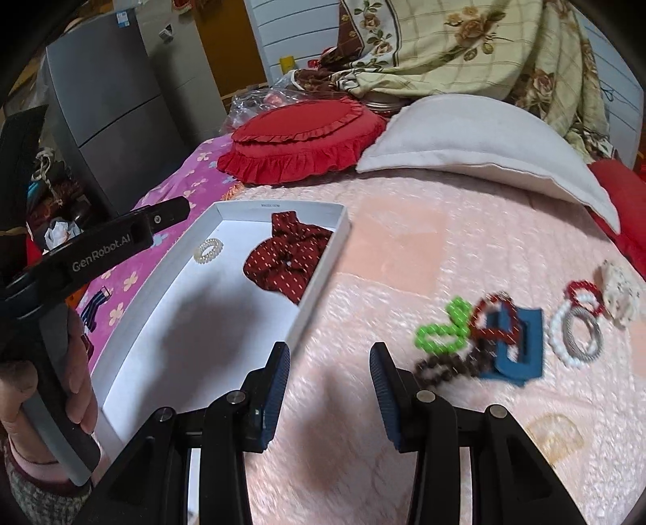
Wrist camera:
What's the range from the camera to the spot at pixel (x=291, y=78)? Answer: About 63.3 cm from the camera.
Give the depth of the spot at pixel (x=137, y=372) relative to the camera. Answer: About 20.9 cm from the camera.
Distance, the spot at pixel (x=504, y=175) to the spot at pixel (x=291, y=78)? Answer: Best guess: 77.5 cm.
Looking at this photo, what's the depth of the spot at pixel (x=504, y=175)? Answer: It's about 24.6 cm away.
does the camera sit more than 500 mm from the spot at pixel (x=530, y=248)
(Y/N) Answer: N
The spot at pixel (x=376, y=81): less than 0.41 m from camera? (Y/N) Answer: N
